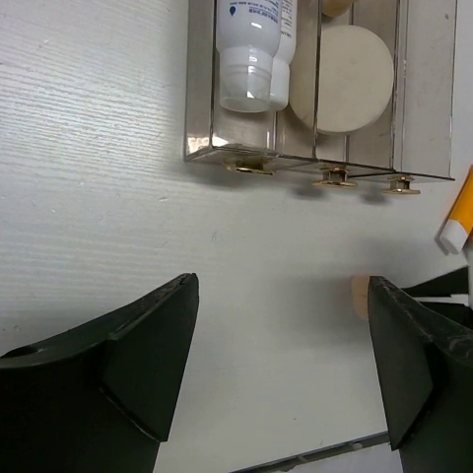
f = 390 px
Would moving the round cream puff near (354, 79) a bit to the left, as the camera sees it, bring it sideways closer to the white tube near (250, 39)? Yes
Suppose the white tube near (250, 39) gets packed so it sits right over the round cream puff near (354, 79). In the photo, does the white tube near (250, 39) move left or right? Right
